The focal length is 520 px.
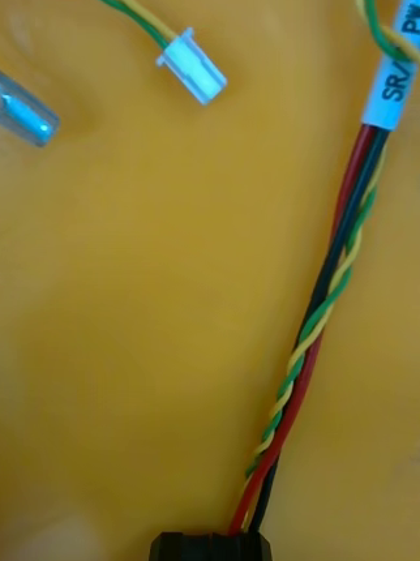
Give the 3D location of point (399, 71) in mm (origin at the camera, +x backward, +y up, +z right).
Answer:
(-66, 27, 24)

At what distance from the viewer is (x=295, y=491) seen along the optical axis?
0.323ft

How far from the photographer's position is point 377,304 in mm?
83

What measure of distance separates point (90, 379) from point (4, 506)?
3.6 centimetres

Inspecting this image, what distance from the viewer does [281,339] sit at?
86 mm

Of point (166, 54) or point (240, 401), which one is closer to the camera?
point (166, 54)

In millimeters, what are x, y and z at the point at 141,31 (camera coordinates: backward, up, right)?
(-68, 32, -9)

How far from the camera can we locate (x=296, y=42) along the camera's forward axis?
69mm

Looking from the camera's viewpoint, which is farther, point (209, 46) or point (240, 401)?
point (240, 401)

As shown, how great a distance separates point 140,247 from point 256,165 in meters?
0.021

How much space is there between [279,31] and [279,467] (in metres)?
0.074

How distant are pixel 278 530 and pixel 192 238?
0.064 m

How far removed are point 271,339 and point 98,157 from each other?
0.040 m

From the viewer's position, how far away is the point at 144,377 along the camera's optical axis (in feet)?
0.289

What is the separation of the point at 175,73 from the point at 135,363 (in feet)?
0.151

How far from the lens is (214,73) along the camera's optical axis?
2.59 inches

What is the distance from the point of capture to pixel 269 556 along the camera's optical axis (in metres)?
0.097

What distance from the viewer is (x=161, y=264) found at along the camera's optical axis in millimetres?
80

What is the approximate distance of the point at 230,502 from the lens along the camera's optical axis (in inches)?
3.91

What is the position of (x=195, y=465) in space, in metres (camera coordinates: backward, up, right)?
(-0.096, -0.035, -0.003)

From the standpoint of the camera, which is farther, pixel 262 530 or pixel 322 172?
pixel 262 530
